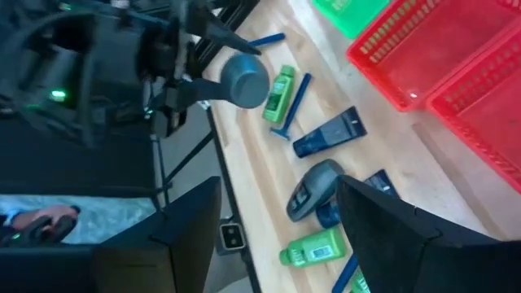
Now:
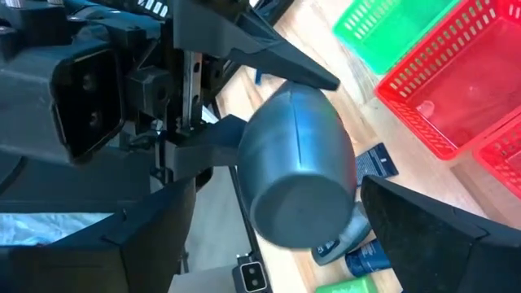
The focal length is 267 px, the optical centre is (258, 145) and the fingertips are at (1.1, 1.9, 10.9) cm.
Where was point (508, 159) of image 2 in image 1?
[459, 114]
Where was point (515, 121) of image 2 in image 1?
[462, 72]
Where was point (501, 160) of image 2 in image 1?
[453, 114]
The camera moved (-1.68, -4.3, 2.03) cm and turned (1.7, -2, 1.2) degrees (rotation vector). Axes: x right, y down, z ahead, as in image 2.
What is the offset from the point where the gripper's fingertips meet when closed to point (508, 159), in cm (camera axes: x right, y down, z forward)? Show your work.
Same point in image 1: (459, 114)
Lens distortion: small
Without the rotation = (459, 114) rotated by (-1.7, 2, -1.2) degrees = (473, 117)
Parallax in y = 117 - 159 = -42 px
Pixels from centre = 117 - 145 = -28 px
Depth = (focal length * move down - pixels from centre * move ahead) / parallax = (267 * (-4.3) - (-28) * 2.03) / (-42) = (-1148.1 - (-56.84)) / (-42) = -1091.26 / (-42) = 26.0 cm
Right of the camera: about 24.7 cm
Down from the camera: about 1.5 cm
Offset = (right, down, depth) - fingertips = (24.7, 1.5, 26.0) - (1.1, 1.9, 10.9) = (23.6, -0.4, 15.1) cm
Between the fingers? no
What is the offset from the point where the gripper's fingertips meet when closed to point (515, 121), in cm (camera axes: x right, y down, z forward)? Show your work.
Same point in image 1: (462, 72)
Lens distortion: small
Without the rotation = (462, 72) rotated by (-1.7, 2, -1.2) degrees = (474, 74)
Parallax in y = 74 - 121 = -47 px
Pixels from centre = 74 - 145 = -71 px
Depth = (focal length * move down - pixels from centre * move ahead) / parallax = (267 * (-4.3) - (-71) * 2.03) / (-47) = (-1148.1 - (-144.13)) / (-47) = -1003.97 / (-47) = 21.4 cm
Right of the camera: about 20.9 cm
Down from the camera: about -1.9 cm
Offset = (right, down, depth) - fingertips = (20.9, -1.9, 21.4) - (1.1, 1.9, 10.9) = (19.8, -3.8, 10.5) cm
Between the fingers? no
